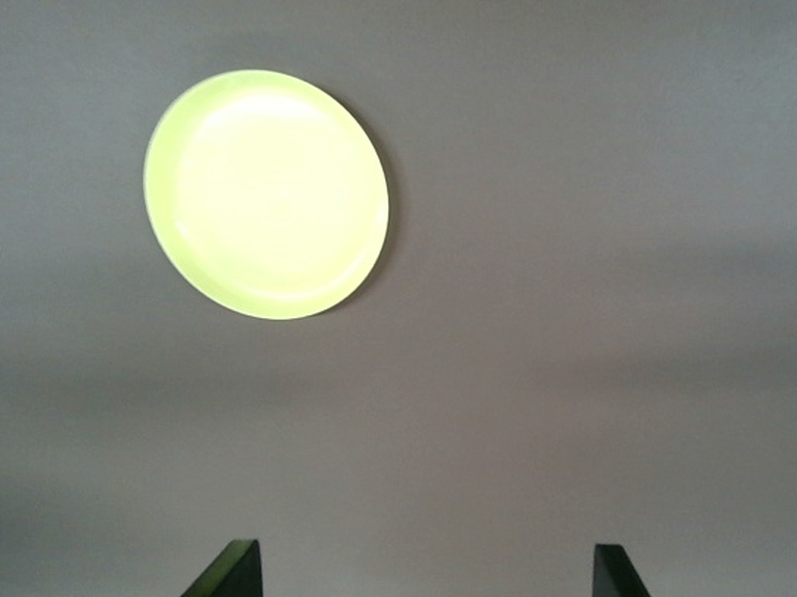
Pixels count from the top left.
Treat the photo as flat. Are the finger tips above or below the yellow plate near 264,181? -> The finger tips appear below the yellow plate near 264,181 in the photo.
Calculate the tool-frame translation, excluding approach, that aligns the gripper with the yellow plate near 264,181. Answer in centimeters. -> Go 14.7 cm to the left and 16.0 cm up.
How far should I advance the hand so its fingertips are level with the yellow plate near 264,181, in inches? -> 11.7 in from the fingertips.
